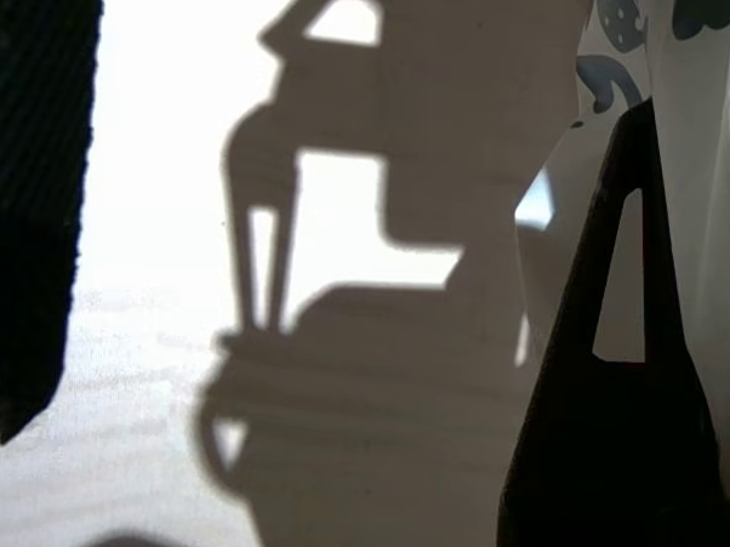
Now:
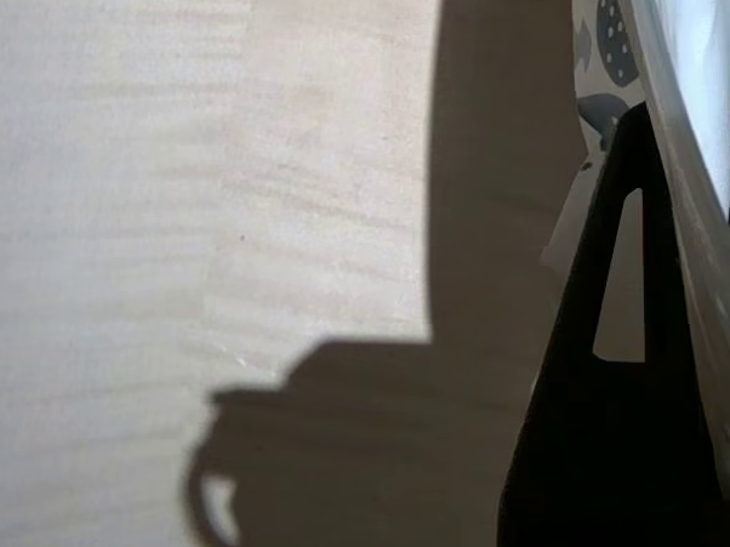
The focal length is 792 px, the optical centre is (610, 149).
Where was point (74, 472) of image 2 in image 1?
[53, 468]
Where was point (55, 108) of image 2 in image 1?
hidden
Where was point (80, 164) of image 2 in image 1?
hidden
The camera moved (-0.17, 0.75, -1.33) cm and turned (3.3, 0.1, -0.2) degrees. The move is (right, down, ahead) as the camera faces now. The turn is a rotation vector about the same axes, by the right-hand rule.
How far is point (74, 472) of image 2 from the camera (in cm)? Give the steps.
Same point in image 1: (53, 468)
Lens distortion: too large to triangulate
Depth by eye ≈ 22.4 cm
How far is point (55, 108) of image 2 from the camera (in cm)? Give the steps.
Same point in image 1: hidden, so can't triangulate
Depth by eye ≈ 24.8 cm
